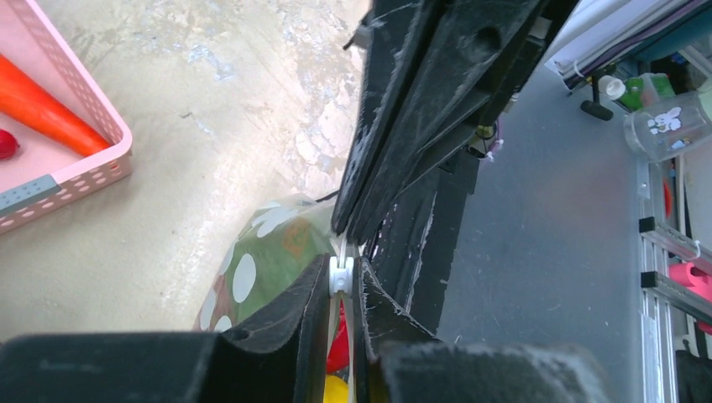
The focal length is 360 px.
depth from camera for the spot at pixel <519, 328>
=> About 50.5 centimetres.
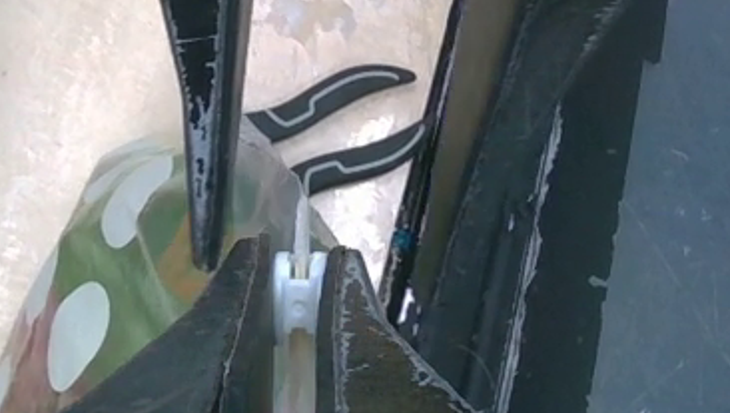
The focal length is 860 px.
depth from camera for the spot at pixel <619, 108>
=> About 50.7 centimetres.
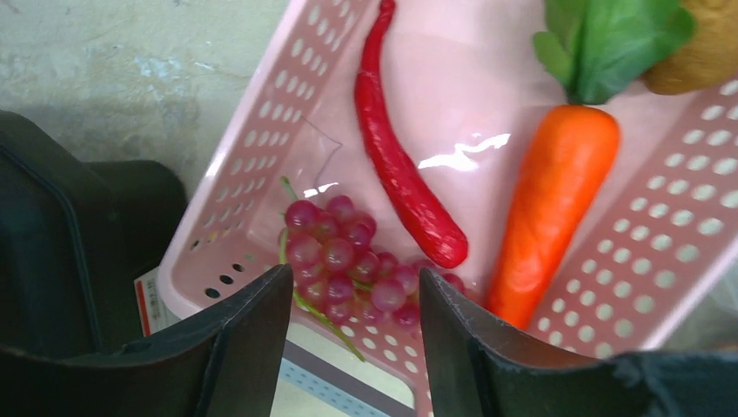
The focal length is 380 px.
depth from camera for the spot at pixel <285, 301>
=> About 13.5 centimetres.
